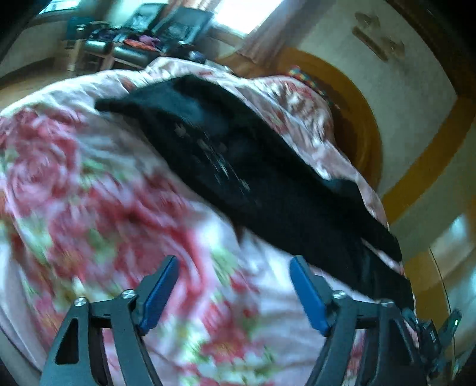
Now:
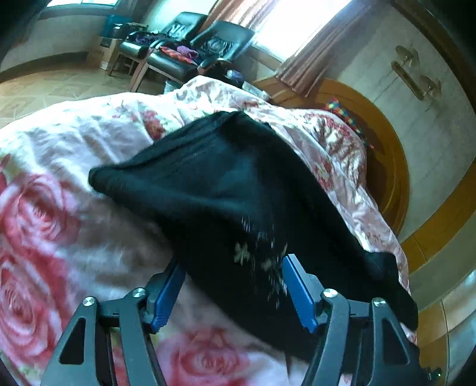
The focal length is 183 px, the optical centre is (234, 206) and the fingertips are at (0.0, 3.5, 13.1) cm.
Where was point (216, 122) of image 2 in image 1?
[171, 82]
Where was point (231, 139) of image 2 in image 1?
[180, 90]
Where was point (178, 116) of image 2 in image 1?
[144, 81]
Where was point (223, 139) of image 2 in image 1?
[176, 91]
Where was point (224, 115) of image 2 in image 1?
[178, 78]
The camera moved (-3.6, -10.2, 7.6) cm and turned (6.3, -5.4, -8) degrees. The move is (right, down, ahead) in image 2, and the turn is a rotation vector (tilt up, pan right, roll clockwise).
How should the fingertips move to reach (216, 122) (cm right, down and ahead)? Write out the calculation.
Match in image 1: (171, 82)
Lens distortion: too large to triangulate
Estimated depth ≈ 21.2 cm
Right of the camera ≈ -2.2 cm
Down from the camera ≈ -10.6 cm
Offset = (right, down, depth) − fingertips = (-2.2, -10.6, 21.2) − (0.0, 3.5, 13.1) = (-2.2, -14.1, 8.1) cm
Between the fingers? no
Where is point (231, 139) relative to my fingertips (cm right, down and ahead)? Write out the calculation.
Match in image 1: (180, 90)
Lens distortion: too large to triangulate
Estimated depth ≈ 21.0 cm
Right of the camera ≈ -0.3 cm
Down from the camera ≈ -8.1 cm
Offset = (right, down, depth) − fingertips = (-0.3, -8.1, 21.0) − (0.0, 3.5, 13.1) = (-0.3, -11.6, 7.9) cm
Between the fingers? no
